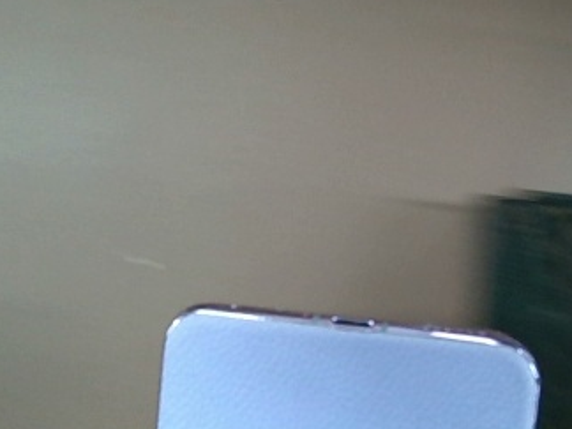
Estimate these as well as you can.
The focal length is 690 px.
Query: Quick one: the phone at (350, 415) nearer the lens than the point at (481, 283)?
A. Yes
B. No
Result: A
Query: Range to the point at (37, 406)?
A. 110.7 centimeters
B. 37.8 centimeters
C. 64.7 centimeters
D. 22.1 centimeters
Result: B
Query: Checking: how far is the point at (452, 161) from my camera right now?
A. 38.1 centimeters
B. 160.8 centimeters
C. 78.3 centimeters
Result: A
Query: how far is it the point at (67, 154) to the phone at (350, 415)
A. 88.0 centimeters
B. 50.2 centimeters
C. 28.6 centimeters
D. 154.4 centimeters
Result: C
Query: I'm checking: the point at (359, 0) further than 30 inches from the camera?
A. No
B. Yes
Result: A
